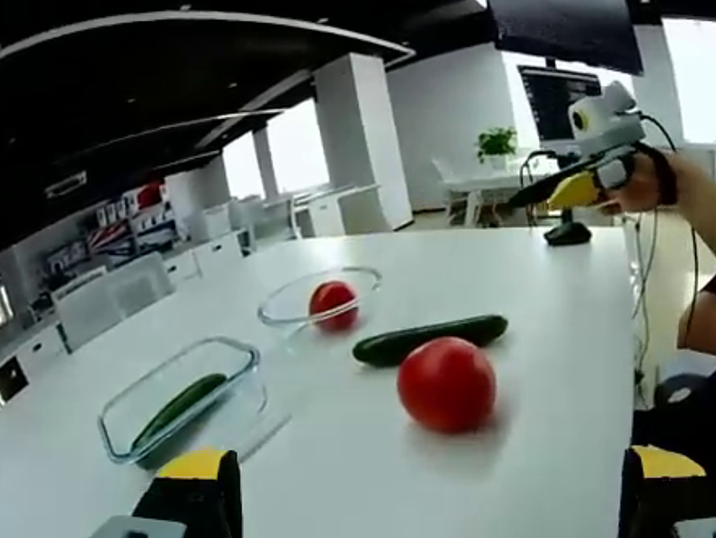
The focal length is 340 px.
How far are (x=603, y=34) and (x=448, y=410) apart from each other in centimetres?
107.3

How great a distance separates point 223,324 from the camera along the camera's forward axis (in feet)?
2.063

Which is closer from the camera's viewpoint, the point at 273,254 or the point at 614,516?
the point at 614,516

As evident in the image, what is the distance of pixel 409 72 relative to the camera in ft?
14.862

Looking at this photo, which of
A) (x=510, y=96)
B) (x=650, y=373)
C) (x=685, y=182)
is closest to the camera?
(x=685, y=182)

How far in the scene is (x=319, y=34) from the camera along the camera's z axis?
3.412 meters

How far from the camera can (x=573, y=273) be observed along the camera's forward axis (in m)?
0.437

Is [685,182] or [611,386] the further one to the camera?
[685,182]

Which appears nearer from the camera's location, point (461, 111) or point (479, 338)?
point (479, 338)

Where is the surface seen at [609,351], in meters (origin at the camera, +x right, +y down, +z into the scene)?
(0.237, 0.079, 0.257)

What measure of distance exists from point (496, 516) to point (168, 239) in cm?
670.0

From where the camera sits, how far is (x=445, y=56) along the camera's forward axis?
4.121m

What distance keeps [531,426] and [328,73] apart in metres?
4.875

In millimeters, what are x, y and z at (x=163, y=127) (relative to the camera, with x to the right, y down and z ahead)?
(-3120, -2146, 4375)

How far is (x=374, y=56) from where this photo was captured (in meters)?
4.181

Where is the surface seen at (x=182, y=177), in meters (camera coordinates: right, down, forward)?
(-3.486, -1.750, 5.919)

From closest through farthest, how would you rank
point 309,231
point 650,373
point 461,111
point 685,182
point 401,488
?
point 401,488, point 685,182, point 650,373, point 309,231, point 461,111

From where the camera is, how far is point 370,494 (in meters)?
0.207

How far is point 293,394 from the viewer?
35.7 centimetres

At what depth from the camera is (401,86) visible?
4691 millimetres

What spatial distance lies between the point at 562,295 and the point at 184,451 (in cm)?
49.0

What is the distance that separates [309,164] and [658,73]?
5.209 metres

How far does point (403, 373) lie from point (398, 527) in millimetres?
116
